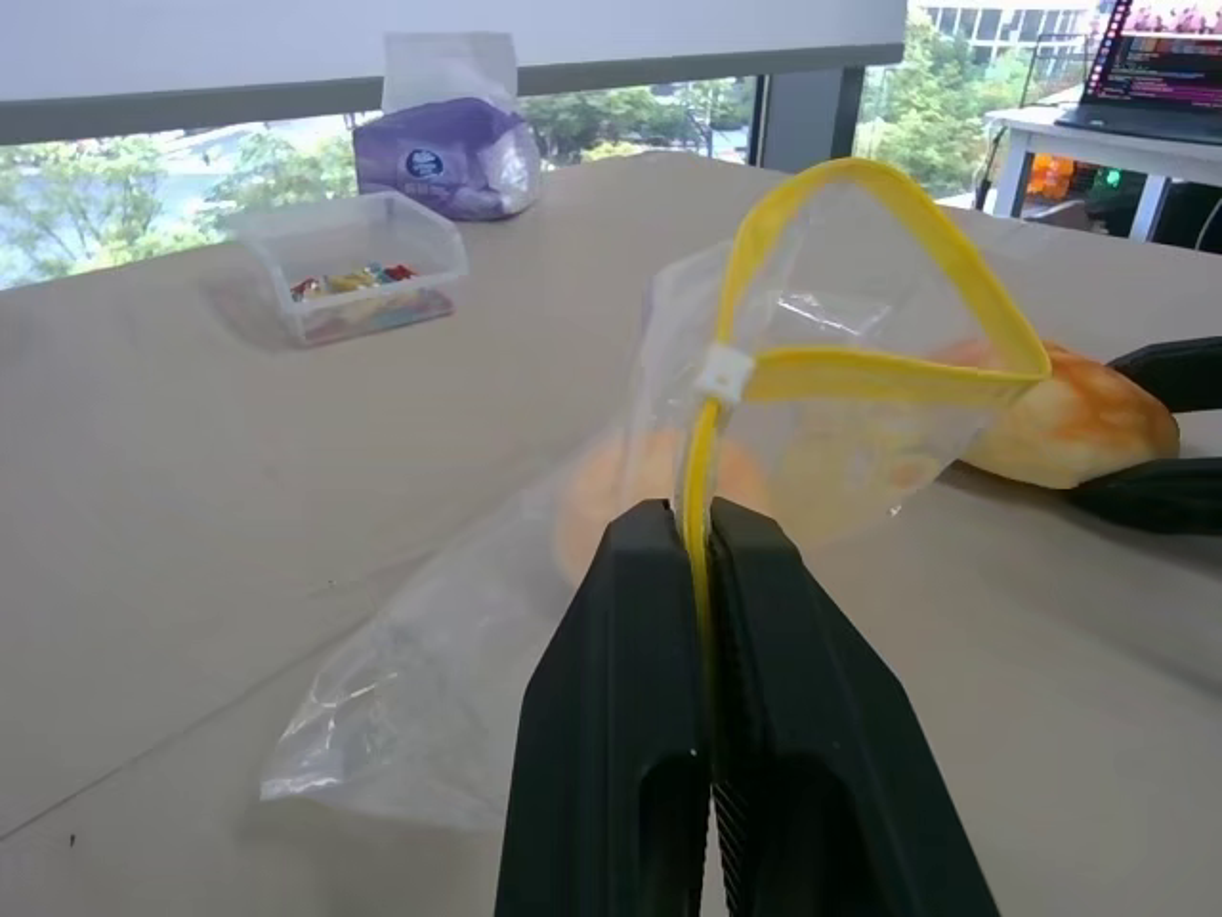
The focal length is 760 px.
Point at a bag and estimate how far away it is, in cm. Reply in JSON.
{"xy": [451, 144], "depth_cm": 52.1}
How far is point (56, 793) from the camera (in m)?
0.16
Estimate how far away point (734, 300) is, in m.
0.10
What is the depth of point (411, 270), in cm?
43.4
